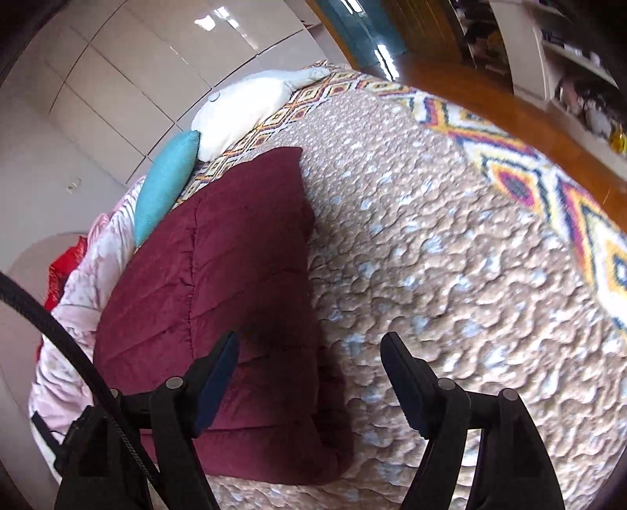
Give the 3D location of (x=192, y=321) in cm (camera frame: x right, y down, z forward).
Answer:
(-9.8, 4.5, 17.9)

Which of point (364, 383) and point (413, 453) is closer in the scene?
point (413, 453)

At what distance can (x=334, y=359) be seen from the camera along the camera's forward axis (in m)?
0.163

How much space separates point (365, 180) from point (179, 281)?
22.1cm

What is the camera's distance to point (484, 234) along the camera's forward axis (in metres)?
0.142

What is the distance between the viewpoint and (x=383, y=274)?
0.590 feet

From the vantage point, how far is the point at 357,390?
143mm

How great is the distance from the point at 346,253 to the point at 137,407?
19.1cm

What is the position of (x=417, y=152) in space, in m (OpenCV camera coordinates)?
(0.116, -0.123, 0.219)

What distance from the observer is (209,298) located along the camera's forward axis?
17.7cm

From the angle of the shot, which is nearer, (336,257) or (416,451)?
(416,451)

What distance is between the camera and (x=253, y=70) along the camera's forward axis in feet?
4.093

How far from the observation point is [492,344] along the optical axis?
4.30 inches

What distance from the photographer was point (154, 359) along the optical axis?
0.195 metres

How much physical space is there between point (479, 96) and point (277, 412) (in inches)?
71.63

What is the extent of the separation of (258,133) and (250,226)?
0.530 meters

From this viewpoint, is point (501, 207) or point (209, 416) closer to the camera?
point (209, 416)

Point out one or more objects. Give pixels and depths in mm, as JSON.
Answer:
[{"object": "tan dotted quilt", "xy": [431, 275], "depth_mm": 155}]
